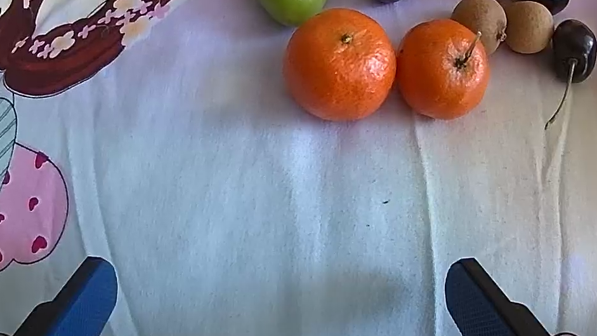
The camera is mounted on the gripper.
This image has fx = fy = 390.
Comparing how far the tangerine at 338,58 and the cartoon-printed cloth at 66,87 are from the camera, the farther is the cartoon-printed cloth.
